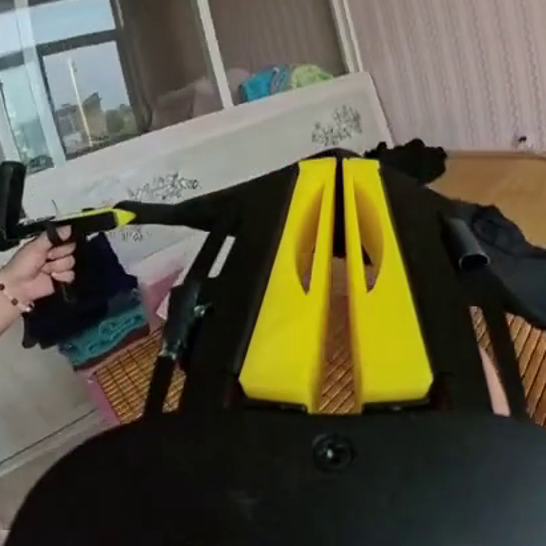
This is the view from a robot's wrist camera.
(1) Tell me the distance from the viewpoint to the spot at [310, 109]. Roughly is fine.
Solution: 1.86 m
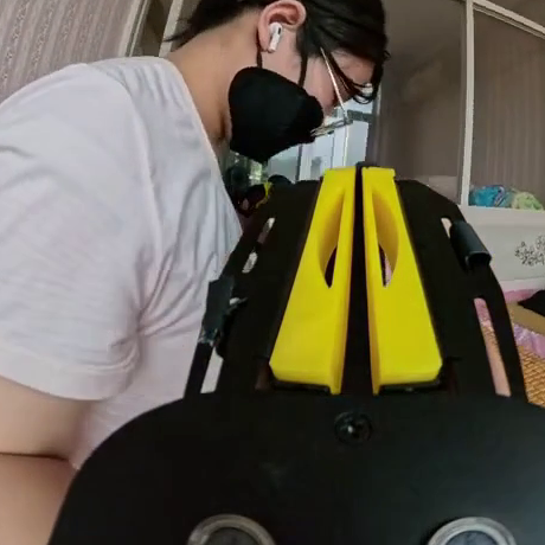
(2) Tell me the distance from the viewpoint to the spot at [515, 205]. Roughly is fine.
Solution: 1.81 m
